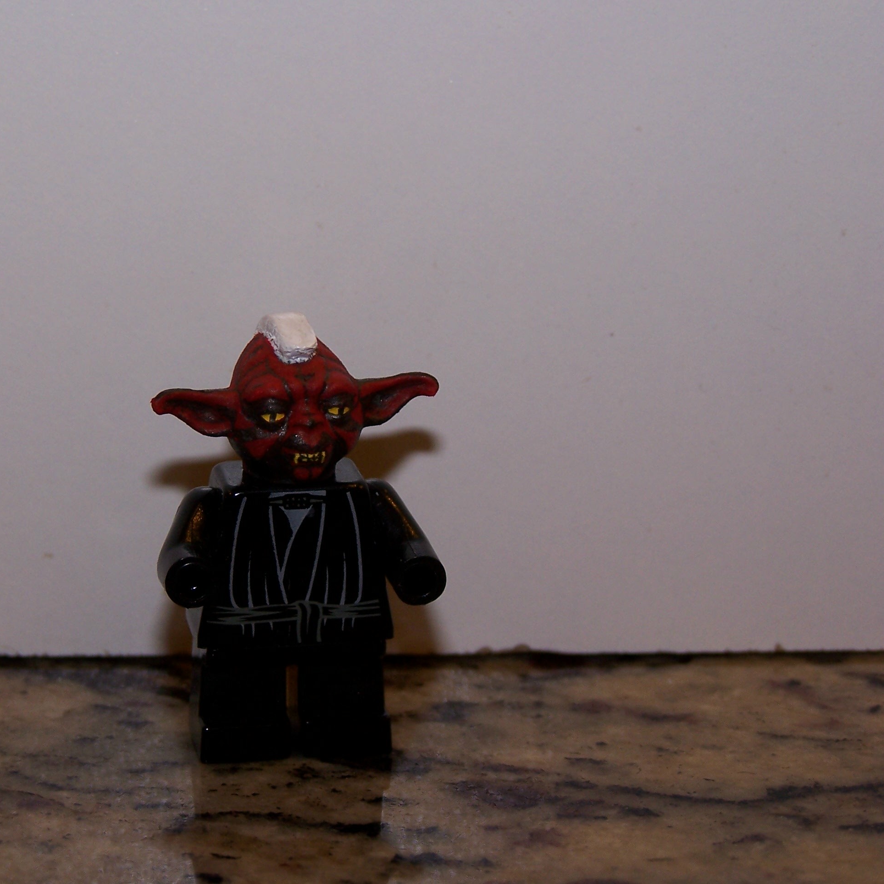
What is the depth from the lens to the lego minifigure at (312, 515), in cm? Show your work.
Opposite edges: (290, 314), (309, 754)
Physical span parallel to the image plane ≈ 3.5 cm
Apparent span = √((309 − 290)² + (754 − 314)²) = 440 px
Focal length ≈ 2790 px
Depth = focal length × physical span / apparent span = 2790 × 3.5 / 440 = 22.2 cm
